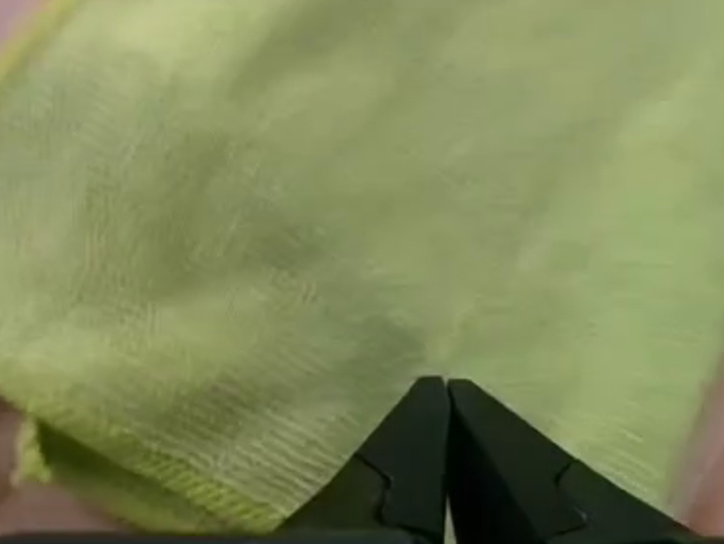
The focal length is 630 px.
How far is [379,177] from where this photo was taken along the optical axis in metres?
0.130

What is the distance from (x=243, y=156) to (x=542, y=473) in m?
0.080

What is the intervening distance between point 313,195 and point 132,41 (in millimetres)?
42

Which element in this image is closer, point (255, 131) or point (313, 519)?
point (313, 519)

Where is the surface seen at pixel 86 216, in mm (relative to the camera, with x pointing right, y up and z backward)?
(-46, 9, -109)

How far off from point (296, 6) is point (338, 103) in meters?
0.020

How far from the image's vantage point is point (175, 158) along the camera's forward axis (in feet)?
0.376

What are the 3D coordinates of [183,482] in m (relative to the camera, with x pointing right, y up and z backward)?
(-0.029, -0.034, -0.102)

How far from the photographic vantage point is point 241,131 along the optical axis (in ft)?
0.396

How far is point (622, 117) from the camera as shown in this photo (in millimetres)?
154

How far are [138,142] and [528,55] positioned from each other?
0.299 ft

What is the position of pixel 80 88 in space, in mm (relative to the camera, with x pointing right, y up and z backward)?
(-49, 32, -113)

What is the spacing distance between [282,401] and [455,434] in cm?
3.6

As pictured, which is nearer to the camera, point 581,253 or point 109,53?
point 109,53

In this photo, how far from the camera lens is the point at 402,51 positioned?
0.139 meters

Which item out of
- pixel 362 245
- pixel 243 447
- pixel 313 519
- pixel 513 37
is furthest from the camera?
pixel 513 37

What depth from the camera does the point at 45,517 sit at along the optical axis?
105 mm

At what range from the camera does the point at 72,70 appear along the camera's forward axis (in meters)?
0.113

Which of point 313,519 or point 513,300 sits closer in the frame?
point 313,519

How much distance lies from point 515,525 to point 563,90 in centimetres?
11.7

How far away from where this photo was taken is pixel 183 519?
10.6cm

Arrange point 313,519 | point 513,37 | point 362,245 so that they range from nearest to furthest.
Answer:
point 313,519
point 362,245
point 513,37

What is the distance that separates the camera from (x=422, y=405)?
0.091 m
